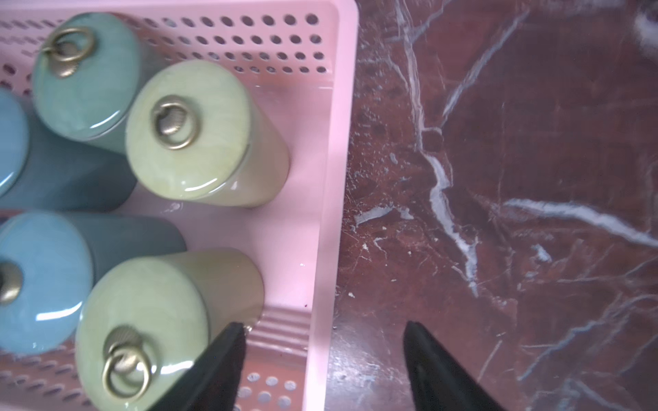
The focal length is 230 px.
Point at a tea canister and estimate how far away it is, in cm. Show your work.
Location: (206, 149)
Edges: (200, 201), (218, 65)
Apparent span = √((218 - 200)² + (201 - 65)²) = 137 px
Physical span ≈ 7.5 cm
Distance = focal length × physical span / apparent span = 230 × 7.5 / 137 = 12.6 cm
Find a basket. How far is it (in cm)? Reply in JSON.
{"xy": [286, 45], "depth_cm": 17.2}
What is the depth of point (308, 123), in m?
0.21
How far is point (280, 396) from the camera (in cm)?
16.6
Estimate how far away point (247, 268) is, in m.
0.19
